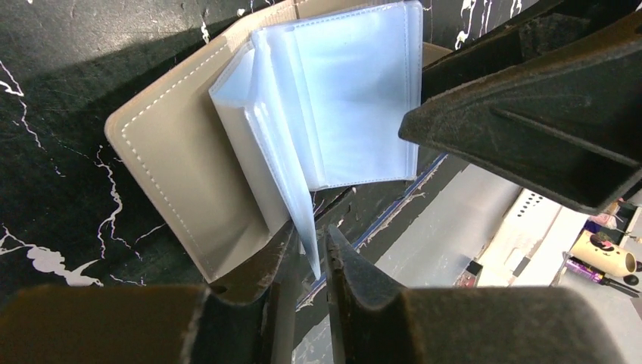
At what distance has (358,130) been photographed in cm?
16.0

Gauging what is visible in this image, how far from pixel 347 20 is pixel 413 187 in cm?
22.7

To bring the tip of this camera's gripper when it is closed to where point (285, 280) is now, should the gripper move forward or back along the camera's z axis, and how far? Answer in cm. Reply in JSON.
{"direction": "back", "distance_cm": 6.2}

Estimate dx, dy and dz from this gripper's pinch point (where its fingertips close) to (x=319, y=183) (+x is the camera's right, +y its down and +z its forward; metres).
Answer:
(0.005, -0.018, 0.029)

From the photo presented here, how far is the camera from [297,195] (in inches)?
5.18

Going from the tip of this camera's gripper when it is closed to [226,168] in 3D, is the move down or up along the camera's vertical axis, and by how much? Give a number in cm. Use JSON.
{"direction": "up", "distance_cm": 2.4}

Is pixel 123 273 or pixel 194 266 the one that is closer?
pixel 123 273

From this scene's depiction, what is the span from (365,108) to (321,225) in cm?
11.7

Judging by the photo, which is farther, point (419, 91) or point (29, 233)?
point (419, 91)

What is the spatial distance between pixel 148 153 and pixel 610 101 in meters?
0.155

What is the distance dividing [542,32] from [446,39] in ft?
0.424

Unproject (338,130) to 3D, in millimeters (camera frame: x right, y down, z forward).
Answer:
(11, -26, 160)

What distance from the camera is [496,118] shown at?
0.122 metres

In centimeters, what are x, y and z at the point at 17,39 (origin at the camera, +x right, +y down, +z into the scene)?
(-8.4, -4.1, 9.1)

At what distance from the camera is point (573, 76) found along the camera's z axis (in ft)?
0.349

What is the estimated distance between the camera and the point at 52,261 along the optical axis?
12.1 cm

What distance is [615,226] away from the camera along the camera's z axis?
2.431 meters

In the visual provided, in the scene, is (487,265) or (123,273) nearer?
(123,273)

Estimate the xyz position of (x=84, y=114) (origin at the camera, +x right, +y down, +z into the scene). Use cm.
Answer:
(-7.8, -2.4, 11.0)

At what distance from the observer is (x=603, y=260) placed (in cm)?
229.7

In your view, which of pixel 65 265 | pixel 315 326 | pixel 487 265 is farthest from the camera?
pixel 487 265

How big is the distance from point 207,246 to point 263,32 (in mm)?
91

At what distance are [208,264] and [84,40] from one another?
0.093 metres

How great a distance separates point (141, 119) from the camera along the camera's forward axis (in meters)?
0.102

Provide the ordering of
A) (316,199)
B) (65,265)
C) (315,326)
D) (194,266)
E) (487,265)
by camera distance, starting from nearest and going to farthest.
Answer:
(65,265) → (194,266) → (316,199) → (315,326) → (487,265)

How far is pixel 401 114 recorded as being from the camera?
155mm

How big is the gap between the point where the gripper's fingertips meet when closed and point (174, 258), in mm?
70
